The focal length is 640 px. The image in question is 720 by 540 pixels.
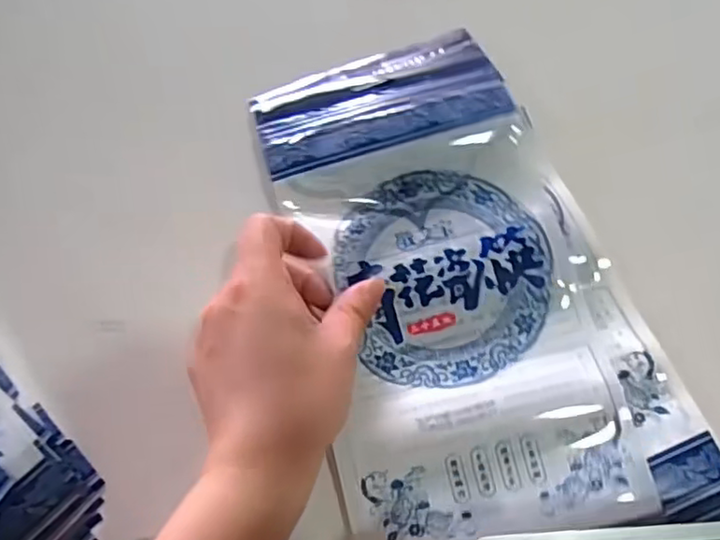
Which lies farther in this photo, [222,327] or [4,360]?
[4,360]

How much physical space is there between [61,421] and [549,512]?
25.5cm

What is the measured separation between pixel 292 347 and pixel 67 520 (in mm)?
154

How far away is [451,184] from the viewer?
1.234 feet

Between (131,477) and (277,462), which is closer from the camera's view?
(277,462)

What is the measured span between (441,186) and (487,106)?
5.5 centimetres

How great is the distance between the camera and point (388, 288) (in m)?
0.356

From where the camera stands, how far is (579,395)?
32.5 centimetres

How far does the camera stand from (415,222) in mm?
372

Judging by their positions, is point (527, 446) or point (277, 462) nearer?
point (277, 462)

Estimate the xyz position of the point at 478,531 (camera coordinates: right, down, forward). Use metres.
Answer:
(0.057, 0.126, 0.308)

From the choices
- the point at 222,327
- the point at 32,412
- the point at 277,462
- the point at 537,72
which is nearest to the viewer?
the point at 277,462

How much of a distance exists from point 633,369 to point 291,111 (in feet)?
0.798

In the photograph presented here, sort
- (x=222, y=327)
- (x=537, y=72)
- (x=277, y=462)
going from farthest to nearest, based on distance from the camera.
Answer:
(x=537, y=72) > (x=222, y=327) > (x=277, y=462)

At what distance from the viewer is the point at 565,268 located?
13.81 inches

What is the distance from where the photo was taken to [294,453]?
0.879 ft

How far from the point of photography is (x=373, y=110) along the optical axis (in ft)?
1.259

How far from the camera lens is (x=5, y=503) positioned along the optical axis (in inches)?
12.25

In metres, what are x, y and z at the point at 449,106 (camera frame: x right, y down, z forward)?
(0.054, -0.098, 0.382)

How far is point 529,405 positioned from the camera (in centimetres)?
32.5

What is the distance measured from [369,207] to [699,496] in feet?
0.745

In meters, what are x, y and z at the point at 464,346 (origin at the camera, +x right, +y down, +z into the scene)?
(0.057, 0.041, 0.347)

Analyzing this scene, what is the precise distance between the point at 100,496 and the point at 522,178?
0.286 metres
